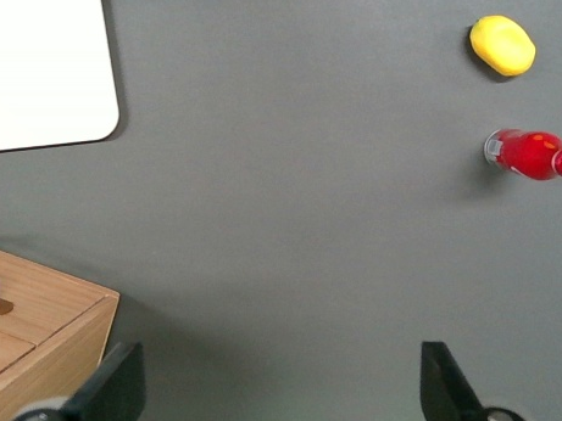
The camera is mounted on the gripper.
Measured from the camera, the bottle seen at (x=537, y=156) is 17.5 inches away.
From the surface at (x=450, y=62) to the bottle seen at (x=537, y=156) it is 7.1 inches.
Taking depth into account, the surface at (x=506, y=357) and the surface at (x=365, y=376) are 7.7 inches apart.
